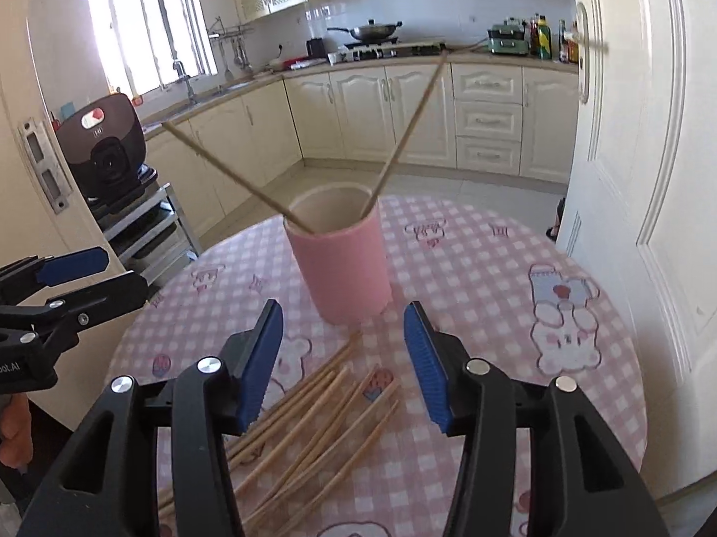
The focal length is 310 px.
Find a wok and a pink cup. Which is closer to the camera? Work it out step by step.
Wok: at (372, 32), depth ≈ 173.8 cm
Pink cup: at (344, 260), depth ≈ 23.7 cm
Depths: 23.7 < 173.8
Closer: pink cup
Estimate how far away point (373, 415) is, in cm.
20.5
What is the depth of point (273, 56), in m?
2.54
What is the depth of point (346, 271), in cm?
24.4
